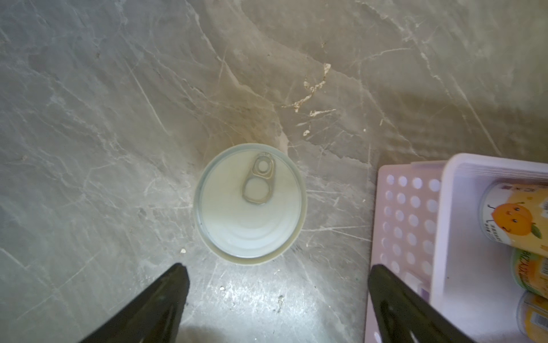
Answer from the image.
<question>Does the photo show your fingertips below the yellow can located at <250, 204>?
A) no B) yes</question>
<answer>B) yes</answer>
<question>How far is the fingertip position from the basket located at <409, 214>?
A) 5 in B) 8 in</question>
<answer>A) 5 in</answer>
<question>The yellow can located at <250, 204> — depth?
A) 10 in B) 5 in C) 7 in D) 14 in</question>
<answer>B) 5 in</answer>
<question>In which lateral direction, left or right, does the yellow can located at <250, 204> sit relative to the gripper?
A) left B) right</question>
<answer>A) left</answer>
